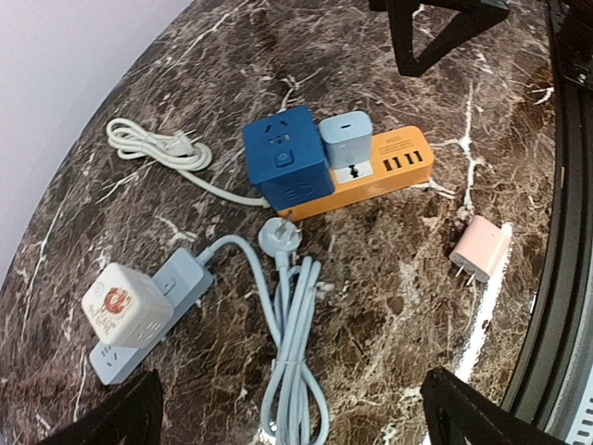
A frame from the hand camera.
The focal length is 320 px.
After a horizontal flip of the picture, would the pink plug sit further to the left or right than the white adapter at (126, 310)? Return JSON. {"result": "left"}
After mirroring the image left-to-right, would the orange power strip sit to the right or left of the white adapter? Return JSON. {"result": "left"}
If this photo were rotated 90 degrees counterclockwise, would the blue cube socket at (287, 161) be above or below the pink plug? Return JSON. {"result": "below"}
Scanning the image like a line of Arabic text, which would you come to first, the orange power strip or the blue cube socket? Return JSON. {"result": "the orange power strip"}
